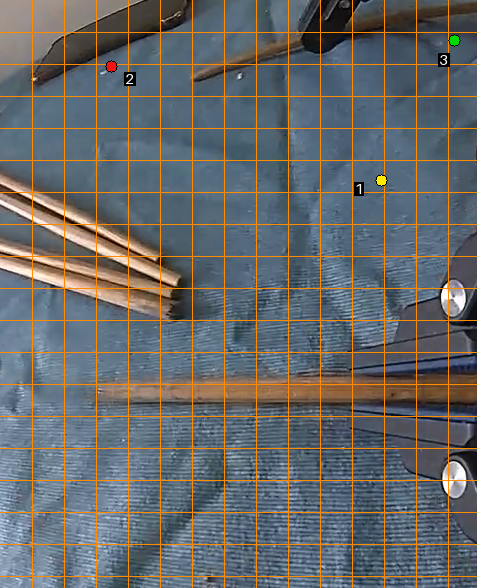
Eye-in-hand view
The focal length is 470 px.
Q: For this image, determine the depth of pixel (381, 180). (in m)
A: It's about 0.171 m away.
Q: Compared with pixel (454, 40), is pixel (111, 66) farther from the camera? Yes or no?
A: Yes
